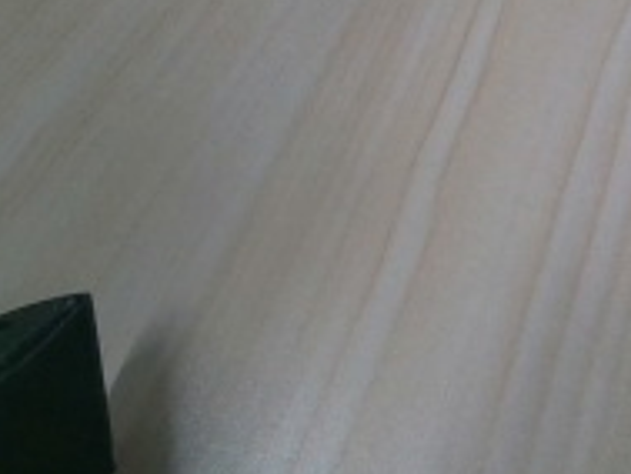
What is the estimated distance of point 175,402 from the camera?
10.2cm

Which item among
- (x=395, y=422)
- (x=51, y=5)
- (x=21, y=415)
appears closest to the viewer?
(x=21, y=415)

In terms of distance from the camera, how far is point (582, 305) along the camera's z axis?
0.10m

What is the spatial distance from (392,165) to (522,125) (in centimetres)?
2.4

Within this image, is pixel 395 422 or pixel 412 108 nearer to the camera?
pixel 395 422

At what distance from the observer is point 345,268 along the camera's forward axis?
11.0cm

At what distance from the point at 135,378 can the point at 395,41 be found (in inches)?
2.91

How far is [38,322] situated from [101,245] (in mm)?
41

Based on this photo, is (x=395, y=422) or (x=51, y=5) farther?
(x=51, y=5)

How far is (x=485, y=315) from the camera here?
0.343ft

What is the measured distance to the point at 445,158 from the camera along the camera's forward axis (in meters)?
0.12

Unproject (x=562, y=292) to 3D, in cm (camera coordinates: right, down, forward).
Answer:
(3.7, 0.8, 10.6)

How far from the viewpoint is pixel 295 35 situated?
0.14 metres

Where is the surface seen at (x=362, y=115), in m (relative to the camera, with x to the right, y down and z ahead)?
(0.008, -0.021, 0.125)

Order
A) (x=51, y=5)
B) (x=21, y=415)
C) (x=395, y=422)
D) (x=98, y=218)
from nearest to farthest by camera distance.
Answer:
1. (x=21, y=415)
2. (x=395, y=422)
3. (x=98, y=218)
4. (x=51, y=5)

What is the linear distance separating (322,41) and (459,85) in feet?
0.09

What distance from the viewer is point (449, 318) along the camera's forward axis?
10.5 centimetres

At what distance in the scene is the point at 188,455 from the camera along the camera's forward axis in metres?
0.10

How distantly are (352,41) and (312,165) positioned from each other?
2.8 centimetres

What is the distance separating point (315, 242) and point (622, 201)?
5.0 cm

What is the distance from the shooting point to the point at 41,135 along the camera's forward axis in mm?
127

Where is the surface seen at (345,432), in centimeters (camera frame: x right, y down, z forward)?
(0.4, 2.7, 9.8)
